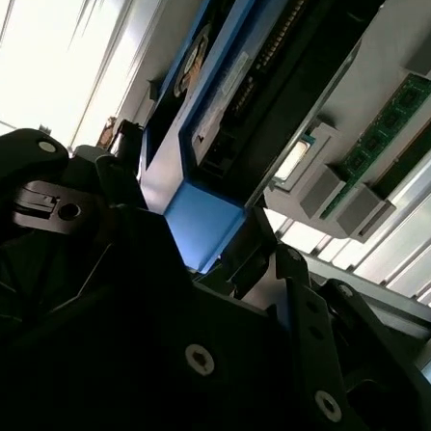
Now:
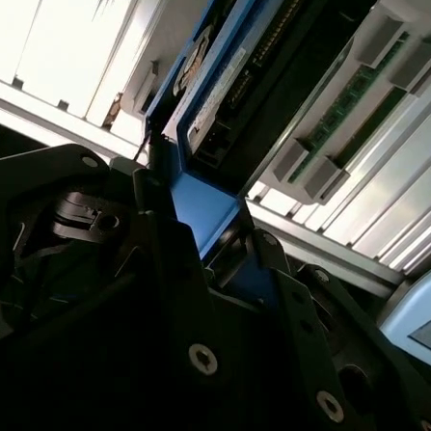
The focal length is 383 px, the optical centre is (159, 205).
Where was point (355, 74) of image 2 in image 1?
[402, 86]
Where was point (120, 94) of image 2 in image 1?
[112, 119]
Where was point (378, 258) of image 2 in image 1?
[416, 297]
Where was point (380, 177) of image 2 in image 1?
[428, 203]
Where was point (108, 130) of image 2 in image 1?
hidden
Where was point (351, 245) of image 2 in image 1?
[385, 283]
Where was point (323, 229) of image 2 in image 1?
[354, 267]
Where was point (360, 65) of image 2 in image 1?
[408, 74]
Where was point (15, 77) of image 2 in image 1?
out of view
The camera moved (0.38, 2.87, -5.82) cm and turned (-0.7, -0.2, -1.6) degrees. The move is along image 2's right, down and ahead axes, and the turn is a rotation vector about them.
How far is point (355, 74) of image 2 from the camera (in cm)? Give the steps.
In image 1: (402, 86)
Lens distortion: small
With the camera's turn undone = (402, 86) rotated by (0.7, 0.2, 1.6) degrees = (408, 87)
Disparity in x = 408 − 355 = 53 px
Pixels from centre = 408 − 159 = 249 px
Depth = (focal length × move right − pixels from centre × move ahead) / disparity = (383 × 0.38 − 249 × (-5.82)) / 53 = (145.54 − (-1449.18)) / 53 = 1594.72 / 53 = 30.1 cm
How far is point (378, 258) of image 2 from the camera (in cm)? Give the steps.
In image 1: (416, 297)
Lens distortion: small
With the camera's turn undone = (416, 297) rotated by (0.7, 0.2, 1.6) degrees = (415, 299)
Disparity in y = 299 − 258 = 41 px
Pixels from centre = 299 − 205 = 94 px
Depth = (focal length × move down − pixels from centre × move ahead) / disparity = (383 × 2.87 − 94 × (-5.82)) / 41 = (1099.21 − (-547.08)) / 41 = 1646.29 / 41 = 40.2 cm
